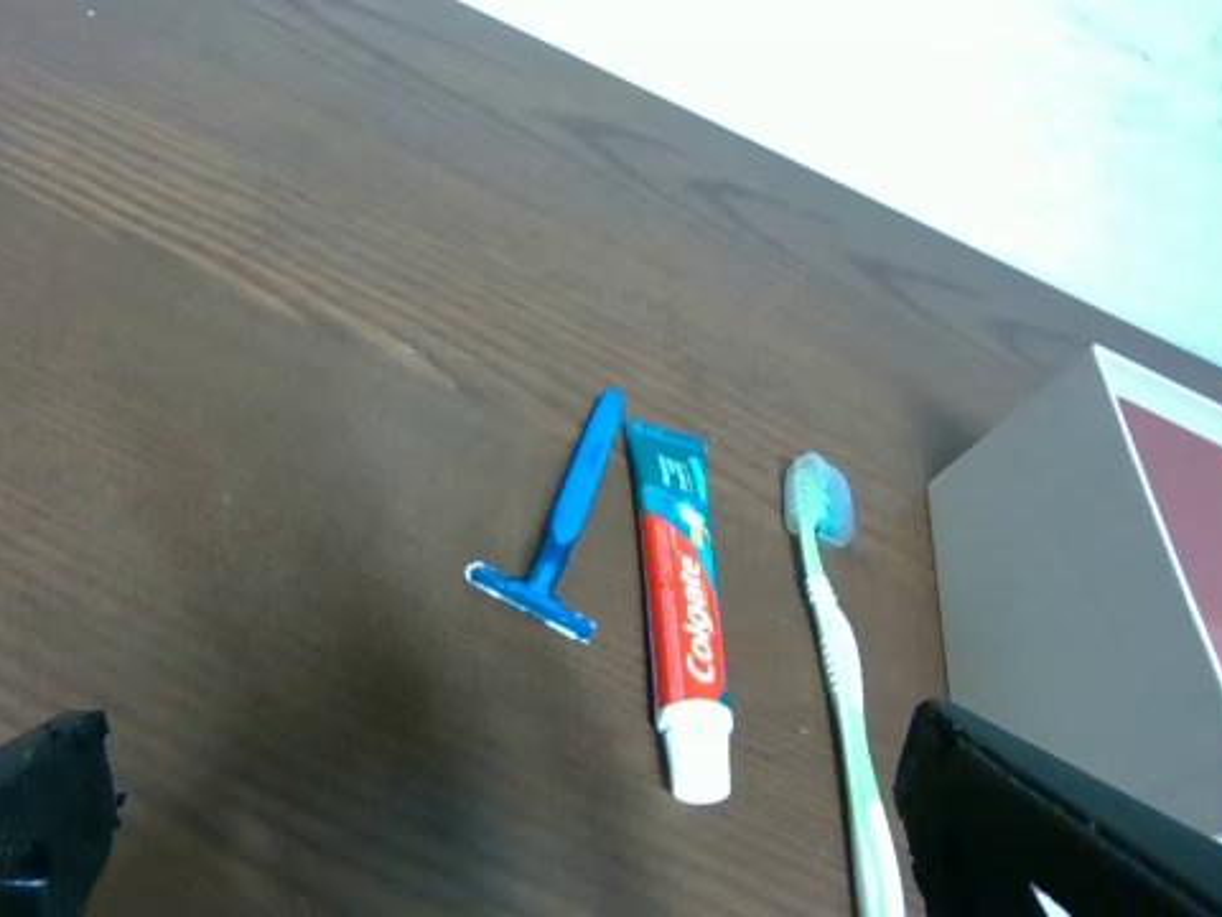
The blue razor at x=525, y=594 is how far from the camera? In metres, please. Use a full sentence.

The distance between the lens and the blue razor at x=525, y=594 is 0.261 metres.

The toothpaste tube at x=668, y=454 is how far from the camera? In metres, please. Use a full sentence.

The distance between the lens and the toothpaste tube at x=668, y=454 is 0.316 metres.

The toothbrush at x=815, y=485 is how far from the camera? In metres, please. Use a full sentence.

The distance between the lens and the toothbrush at x=815, y=485 is 0.332 metres.

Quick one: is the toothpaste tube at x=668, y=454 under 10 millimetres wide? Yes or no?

No

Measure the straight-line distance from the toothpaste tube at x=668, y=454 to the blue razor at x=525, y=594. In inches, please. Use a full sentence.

The segment joining the toothpaste tube at x=668, y=454 and the blue razor at x=525, y=594 has a length of 3.6 inches.

